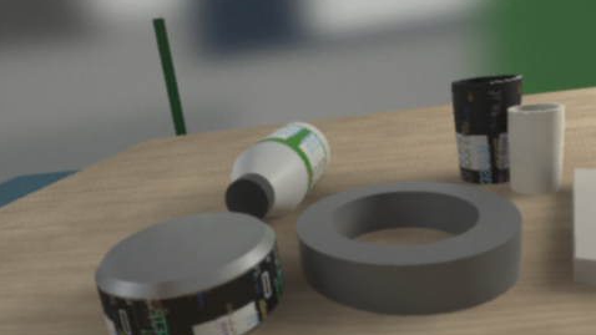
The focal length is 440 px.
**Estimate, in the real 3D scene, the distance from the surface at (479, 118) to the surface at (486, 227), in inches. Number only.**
5.3

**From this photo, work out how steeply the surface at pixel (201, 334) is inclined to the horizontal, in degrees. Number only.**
90

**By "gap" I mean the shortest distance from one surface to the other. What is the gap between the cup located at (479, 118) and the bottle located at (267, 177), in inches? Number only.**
4.0

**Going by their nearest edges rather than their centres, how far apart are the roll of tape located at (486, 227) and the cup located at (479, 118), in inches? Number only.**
2.7

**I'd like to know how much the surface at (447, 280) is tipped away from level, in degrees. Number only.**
90

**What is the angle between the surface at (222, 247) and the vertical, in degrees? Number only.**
90

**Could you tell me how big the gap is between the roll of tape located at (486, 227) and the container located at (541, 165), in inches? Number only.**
2.4

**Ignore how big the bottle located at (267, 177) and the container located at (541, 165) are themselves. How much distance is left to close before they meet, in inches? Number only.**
5.3

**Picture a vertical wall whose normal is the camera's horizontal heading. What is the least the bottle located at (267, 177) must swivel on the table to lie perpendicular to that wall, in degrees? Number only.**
18

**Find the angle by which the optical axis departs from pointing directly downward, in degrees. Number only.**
76

